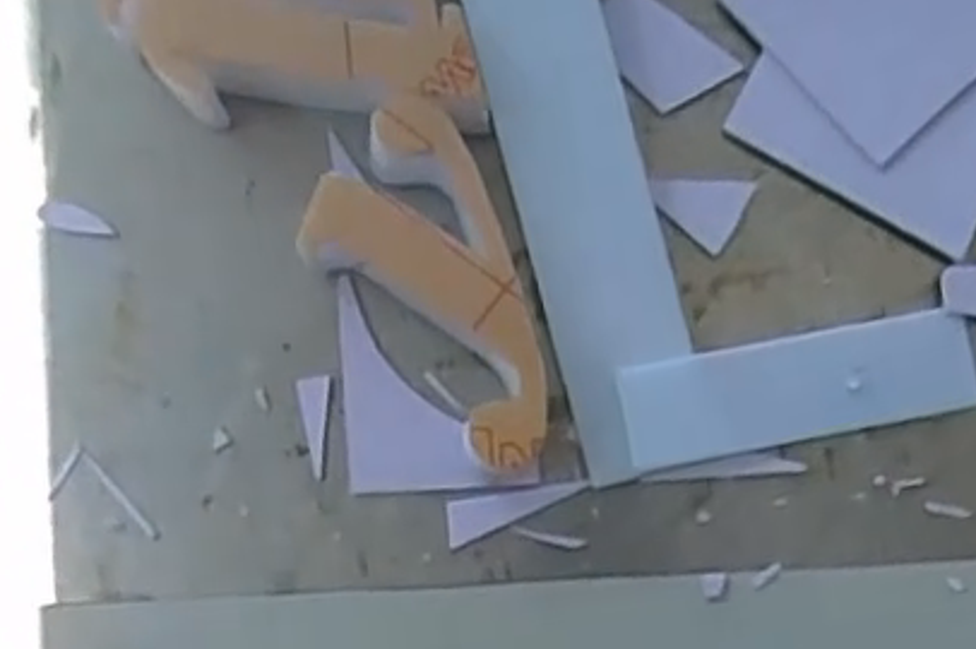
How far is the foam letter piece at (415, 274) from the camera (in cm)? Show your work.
Edge pixels: (319, 176), (544, 442)
Actual span ≈ 12.7 cm
Span in pixels = √((544 − 319)² + (442 − 176)²) = 348 px
Focal length ≈ 1390 px
Depth = focal length × actual span ÷ span in pixels = 1390 × 12.7 ÷ 348 = 50.7 cm
